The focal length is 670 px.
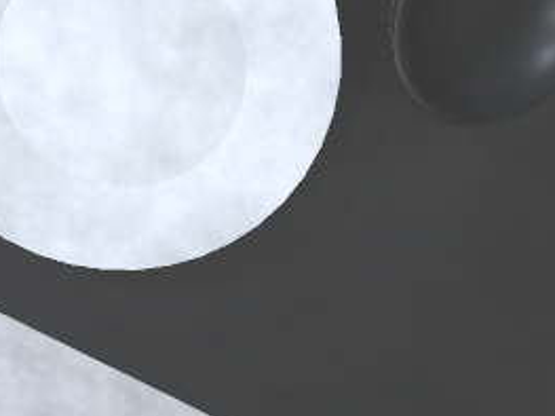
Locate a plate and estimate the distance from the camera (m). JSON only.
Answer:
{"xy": [112, 53], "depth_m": 0.386}

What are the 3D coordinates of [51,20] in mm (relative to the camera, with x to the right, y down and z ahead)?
(-124, -103, 371)

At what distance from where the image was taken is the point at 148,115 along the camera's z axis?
408 mm

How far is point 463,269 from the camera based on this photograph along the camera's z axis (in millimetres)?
519

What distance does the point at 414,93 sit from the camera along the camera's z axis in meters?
0.41

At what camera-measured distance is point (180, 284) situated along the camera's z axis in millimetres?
475

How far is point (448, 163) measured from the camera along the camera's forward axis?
0.47 m

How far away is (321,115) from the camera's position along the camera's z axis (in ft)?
1.36

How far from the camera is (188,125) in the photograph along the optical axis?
1.365 ft

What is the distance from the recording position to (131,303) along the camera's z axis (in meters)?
0.47
